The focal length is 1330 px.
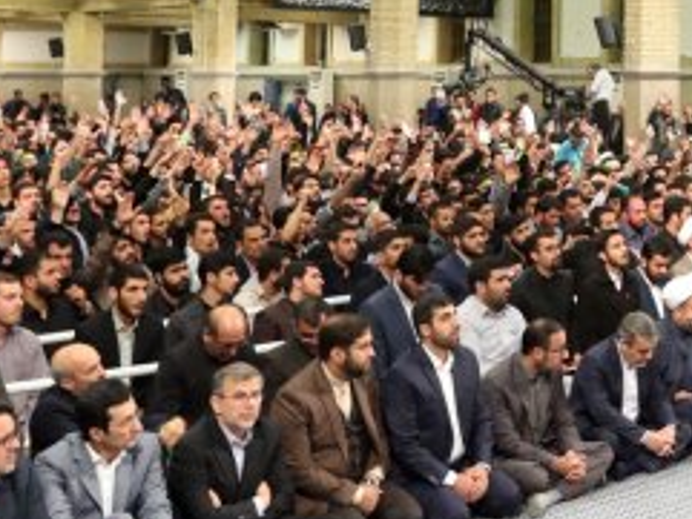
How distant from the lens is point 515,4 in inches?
847

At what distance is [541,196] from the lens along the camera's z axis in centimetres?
782

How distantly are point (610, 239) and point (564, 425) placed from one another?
4.73 ft

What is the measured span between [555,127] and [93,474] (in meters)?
11.1

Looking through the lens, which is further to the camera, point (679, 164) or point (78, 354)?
point (679, 164)

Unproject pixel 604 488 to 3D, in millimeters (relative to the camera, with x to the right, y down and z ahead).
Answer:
(920, 827, 4723)

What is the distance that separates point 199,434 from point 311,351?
2.24 feet

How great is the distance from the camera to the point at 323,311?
17.0 feet

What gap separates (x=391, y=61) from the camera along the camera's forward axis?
1626cm

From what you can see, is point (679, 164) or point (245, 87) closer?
point (679, 164)

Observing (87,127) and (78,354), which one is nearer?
(78,354)

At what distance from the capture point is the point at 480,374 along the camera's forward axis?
486 centimetres

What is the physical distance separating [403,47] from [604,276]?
10.6 m

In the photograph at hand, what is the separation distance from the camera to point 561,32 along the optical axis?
20.9m

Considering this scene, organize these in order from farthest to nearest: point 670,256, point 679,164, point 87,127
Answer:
point 87,127 → point 679,164 → point 670,256

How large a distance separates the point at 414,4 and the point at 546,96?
251 centimetres

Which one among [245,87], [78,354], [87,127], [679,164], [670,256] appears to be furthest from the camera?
[245,87]

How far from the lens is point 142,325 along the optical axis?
17.4 ft

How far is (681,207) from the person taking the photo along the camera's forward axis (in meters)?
7.61

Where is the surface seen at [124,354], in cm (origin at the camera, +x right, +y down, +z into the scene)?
(-77, 35, 534)

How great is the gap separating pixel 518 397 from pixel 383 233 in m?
1.86

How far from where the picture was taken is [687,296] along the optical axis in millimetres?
5513

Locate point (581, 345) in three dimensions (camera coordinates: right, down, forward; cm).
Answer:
(106, 39, 599)
